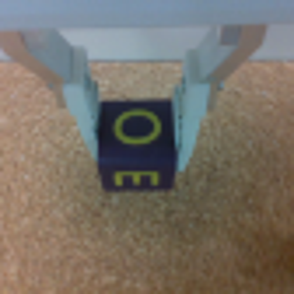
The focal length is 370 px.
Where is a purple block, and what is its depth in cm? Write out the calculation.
Location: (138, 148)
Endpoints: (99, 147), (173, 147)
Apparent size = 173 - 99 = 74 px
Physical size ≈ 3.5 cm
Depth = focal length · physical size / apparent size = 370 · 3.5 / 74 = 17.5 cm
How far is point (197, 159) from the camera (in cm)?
29.2
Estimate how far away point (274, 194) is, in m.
0.280
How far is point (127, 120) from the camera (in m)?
0.179
